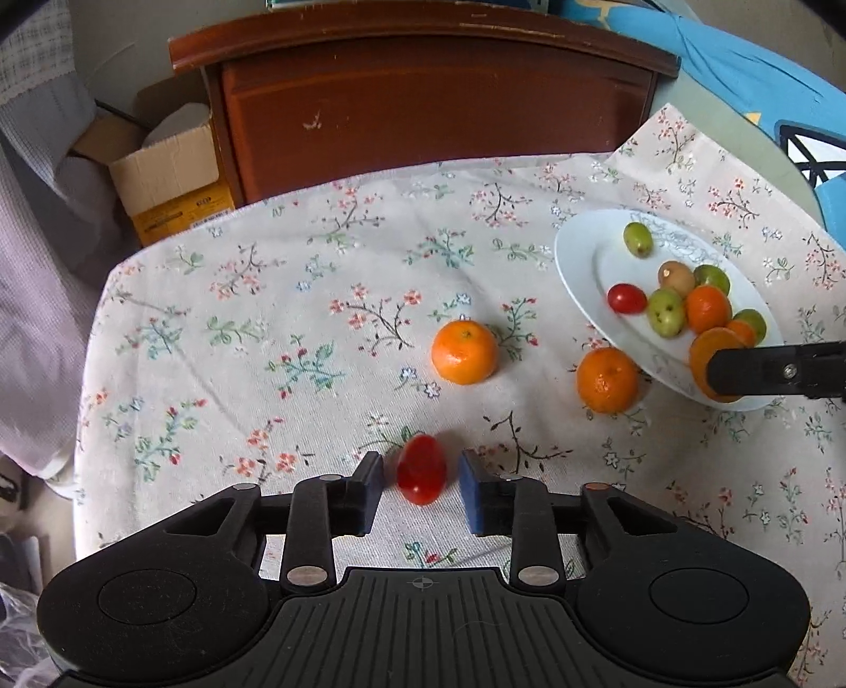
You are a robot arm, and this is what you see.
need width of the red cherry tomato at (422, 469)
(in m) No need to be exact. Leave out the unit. 0.02
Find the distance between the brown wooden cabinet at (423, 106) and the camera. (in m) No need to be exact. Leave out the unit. 0.27
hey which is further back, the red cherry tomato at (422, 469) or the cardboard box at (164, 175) cardboard box
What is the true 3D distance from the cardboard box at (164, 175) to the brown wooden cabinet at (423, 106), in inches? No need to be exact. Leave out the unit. 11
